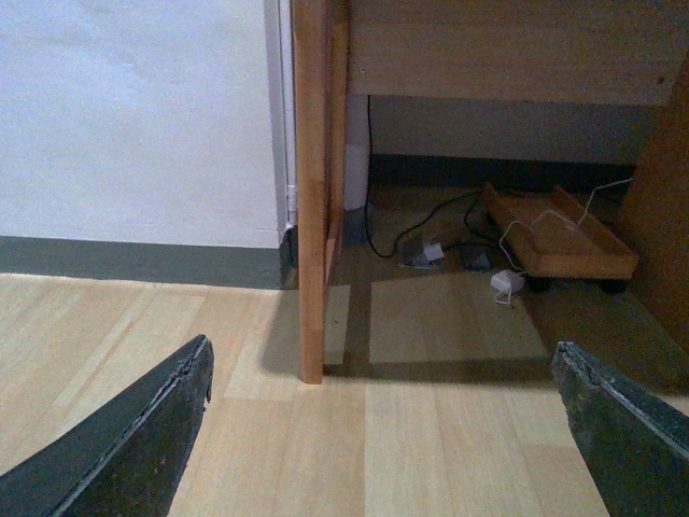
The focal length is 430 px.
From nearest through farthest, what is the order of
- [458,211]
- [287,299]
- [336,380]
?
[336,380] → [287,299] → [458,211]

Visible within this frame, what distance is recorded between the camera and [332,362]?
31.83 inches

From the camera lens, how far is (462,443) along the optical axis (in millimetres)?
664

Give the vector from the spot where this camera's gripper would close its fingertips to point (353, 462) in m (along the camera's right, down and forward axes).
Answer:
(0.005, 0.272, 0.533)

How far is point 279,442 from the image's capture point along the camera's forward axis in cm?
66.1

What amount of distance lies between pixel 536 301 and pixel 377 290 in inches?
14.56

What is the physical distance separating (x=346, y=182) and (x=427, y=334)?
19.13 inches

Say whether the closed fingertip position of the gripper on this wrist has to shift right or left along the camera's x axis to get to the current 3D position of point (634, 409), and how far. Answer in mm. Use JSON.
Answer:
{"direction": "right", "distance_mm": 44}

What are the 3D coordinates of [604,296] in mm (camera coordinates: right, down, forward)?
(619, 76, 1014)

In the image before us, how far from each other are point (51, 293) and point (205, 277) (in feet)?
1.10

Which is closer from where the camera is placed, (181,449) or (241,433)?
(181,449)

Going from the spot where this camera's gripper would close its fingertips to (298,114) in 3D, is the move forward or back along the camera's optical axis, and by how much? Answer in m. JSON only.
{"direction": "forward", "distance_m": 0.415}

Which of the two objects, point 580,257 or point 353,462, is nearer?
point 353,462

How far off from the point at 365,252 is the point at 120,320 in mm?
604

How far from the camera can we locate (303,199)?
575mm

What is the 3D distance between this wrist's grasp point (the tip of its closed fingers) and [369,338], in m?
0.78

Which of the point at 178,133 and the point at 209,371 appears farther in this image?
the point at 178,133

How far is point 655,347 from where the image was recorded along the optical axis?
86.9cm

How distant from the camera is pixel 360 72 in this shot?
0.98 m

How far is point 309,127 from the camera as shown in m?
0.52

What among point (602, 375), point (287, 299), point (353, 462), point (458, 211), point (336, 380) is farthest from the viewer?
point (458, 211)

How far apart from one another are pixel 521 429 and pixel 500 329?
0.848ft

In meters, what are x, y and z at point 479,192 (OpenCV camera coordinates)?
(0.491, -0.262, 1.553)

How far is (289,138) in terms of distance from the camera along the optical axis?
2.953 feet

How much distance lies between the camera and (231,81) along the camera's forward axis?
78.3cm

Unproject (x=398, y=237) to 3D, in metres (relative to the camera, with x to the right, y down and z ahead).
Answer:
(0.157, -0.077, 1.231)

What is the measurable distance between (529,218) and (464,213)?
0.727ft
